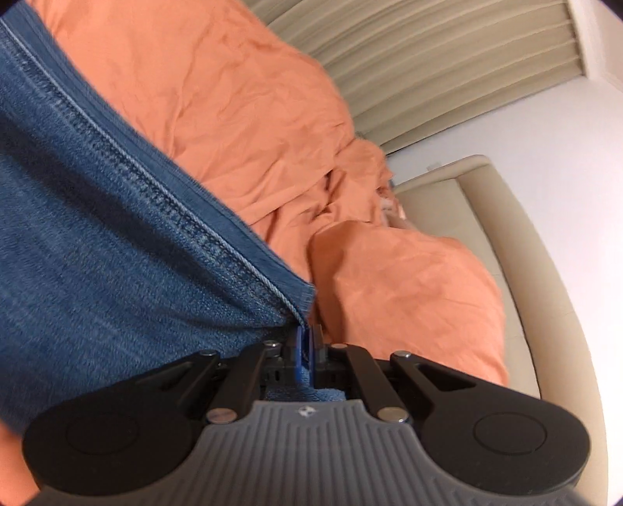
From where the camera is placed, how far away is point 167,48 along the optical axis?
1.025 feet

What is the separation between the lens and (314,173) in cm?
51.2

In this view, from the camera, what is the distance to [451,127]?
4.994ft

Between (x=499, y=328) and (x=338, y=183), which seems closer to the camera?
(x=499, y=328)

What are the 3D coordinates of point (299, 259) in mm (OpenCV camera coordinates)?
(-21, -10, 407)

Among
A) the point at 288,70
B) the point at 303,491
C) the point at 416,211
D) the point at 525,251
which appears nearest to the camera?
the point at 303,491

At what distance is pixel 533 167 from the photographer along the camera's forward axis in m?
1.134

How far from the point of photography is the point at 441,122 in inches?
58.40

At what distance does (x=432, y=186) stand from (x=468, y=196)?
192mm

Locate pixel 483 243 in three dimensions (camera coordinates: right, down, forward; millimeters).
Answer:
(713, -100, 1076)

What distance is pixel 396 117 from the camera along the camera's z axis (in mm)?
1448

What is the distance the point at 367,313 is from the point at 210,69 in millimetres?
486

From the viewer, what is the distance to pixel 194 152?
324mm

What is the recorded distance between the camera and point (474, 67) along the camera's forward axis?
117.0cm

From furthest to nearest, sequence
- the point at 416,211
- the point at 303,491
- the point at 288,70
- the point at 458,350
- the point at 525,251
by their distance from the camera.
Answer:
the point at 416,211 → the point at 525,251 → the point at 288,70 → the point at 458,350 → the point at 303,491

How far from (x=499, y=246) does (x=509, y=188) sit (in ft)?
1.097

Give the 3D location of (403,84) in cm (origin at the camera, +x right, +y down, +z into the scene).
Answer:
(48.0, -98.8, 128.9)

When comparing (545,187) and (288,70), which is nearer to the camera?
(288,70)

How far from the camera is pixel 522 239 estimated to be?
101.4cm

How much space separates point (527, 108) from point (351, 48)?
45.04 inches

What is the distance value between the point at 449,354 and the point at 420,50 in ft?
5.042

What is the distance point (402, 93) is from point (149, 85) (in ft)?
4.764

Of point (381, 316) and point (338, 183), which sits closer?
point (381, 316)
